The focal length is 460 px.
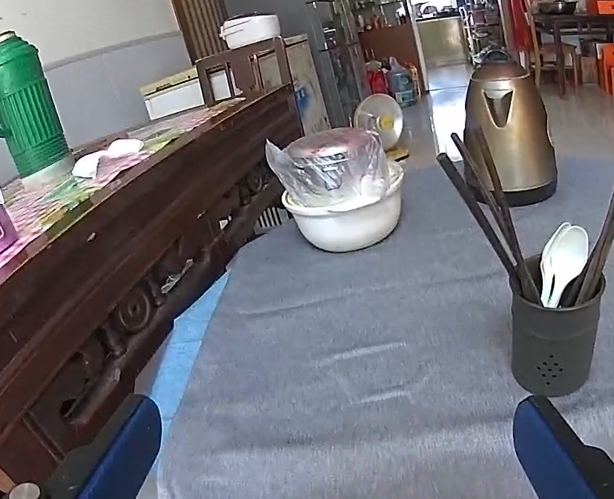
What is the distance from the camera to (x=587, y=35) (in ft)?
11.113

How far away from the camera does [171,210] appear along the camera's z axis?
2.079 ft

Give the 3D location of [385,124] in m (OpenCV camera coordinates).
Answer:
(0.466, -0.754, 2.634)

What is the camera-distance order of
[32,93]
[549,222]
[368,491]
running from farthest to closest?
[32,93] > [549,222] > [368,491]

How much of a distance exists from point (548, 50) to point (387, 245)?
4092 mm

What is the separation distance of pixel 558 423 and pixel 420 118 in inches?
147.69

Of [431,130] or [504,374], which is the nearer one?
[504,374]

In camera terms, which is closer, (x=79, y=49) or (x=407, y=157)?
(x=79, y=49)

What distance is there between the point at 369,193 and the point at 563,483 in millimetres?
539

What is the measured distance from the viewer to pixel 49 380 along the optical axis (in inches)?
15.84

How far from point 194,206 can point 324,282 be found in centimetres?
24.3

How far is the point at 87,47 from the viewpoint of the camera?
170.2 centimetres

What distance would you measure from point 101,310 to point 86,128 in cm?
150.6

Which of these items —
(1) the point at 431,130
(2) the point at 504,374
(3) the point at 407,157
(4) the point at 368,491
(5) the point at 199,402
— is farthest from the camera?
(1) the point at 431,130

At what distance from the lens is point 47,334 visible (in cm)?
41.0

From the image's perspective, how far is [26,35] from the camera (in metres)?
1.372

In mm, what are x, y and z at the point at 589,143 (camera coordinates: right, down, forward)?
(1706, -671, 2338)

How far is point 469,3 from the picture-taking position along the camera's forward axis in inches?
164.73

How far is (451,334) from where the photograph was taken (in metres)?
0.447

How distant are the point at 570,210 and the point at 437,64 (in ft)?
15.354

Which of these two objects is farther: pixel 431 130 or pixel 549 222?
pixel 431 130

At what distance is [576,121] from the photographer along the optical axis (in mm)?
2729

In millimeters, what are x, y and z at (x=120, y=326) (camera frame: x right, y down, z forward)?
(-235, 94, 532)
